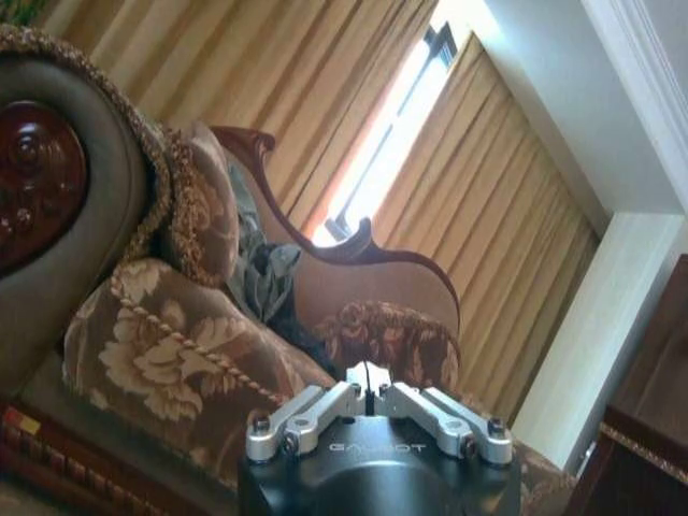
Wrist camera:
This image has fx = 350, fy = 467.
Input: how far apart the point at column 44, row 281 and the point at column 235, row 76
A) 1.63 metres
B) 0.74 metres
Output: A
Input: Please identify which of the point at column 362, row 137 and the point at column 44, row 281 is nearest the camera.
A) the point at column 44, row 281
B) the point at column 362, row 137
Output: A
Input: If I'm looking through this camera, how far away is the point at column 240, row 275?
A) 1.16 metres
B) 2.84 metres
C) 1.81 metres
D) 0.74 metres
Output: A
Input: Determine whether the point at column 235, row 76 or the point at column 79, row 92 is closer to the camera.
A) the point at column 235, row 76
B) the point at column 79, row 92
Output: B
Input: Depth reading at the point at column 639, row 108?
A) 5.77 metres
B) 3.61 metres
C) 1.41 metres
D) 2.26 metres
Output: D
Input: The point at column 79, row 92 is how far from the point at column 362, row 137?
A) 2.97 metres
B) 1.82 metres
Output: B
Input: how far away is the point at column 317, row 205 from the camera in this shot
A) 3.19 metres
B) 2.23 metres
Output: B
